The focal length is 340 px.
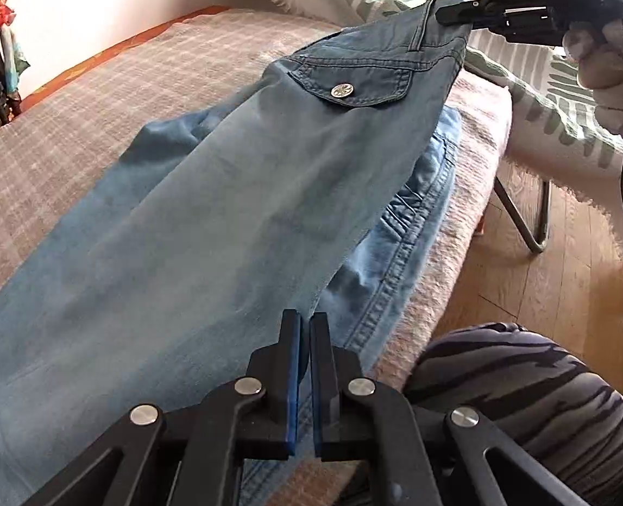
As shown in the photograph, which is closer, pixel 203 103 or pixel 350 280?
pixel 350 280

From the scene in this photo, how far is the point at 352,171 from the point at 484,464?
0.554 ft

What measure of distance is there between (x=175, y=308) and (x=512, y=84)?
582 millimetres

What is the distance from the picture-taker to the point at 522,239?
0.744m

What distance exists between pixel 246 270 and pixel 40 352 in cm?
13.5

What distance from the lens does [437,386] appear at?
0.537 ft

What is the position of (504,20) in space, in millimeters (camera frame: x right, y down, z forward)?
(160, -186, 188)

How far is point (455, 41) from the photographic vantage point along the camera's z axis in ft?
0.666

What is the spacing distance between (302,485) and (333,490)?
17 millimetres

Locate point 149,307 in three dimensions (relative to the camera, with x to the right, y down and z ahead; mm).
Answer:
(-82, 28, 154)

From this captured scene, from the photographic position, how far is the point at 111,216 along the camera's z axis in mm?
193

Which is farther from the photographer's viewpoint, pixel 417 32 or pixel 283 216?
pixel 417 32

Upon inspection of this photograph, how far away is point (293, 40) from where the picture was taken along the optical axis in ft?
1.354

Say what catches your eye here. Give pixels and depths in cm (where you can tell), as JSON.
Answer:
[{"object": "bed", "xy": [6, 151]}, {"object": "wood floor", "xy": [549, 281], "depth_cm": 67.7}]

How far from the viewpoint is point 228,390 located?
0.073 metres

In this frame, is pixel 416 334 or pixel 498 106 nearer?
pixel 416 334

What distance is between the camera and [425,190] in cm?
24.1

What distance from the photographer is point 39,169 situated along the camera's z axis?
0.807 ft
